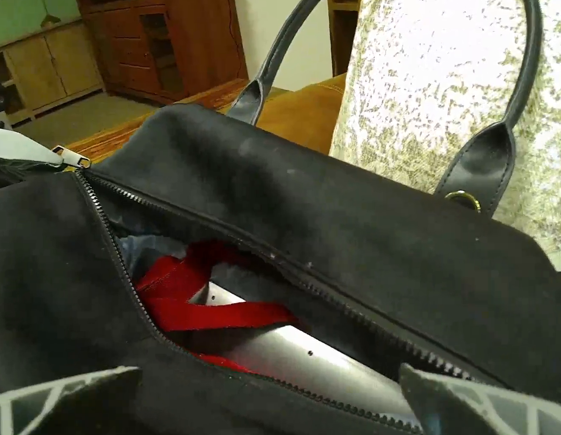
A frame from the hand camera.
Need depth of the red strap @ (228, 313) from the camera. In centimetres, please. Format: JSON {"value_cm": 28.4}
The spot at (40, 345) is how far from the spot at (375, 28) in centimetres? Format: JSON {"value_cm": 36.6}
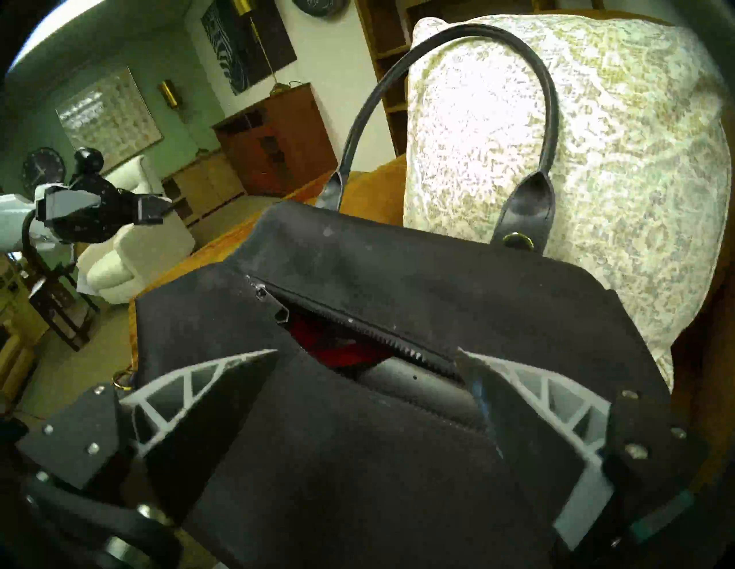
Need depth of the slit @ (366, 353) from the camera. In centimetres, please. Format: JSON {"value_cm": 25.0}
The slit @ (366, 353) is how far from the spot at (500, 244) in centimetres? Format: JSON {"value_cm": 14.4}
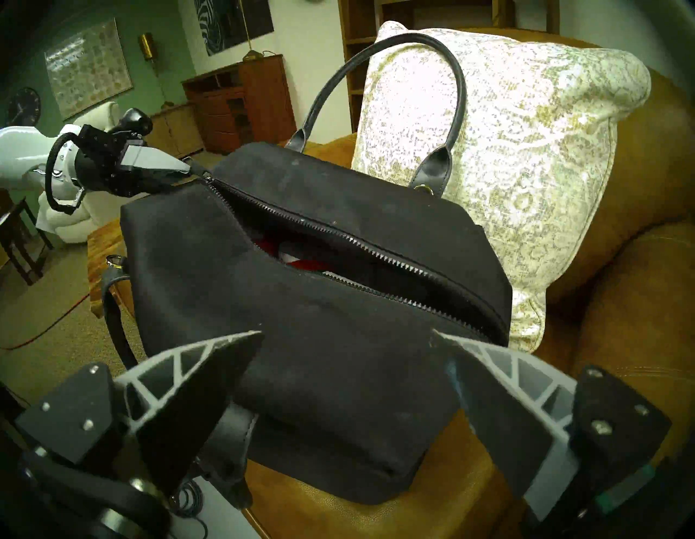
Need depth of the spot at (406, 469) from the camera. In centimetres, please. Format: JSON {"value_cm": 13.7}
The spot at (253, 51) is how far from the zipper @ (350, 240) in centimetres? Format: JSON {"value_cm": 290.6}
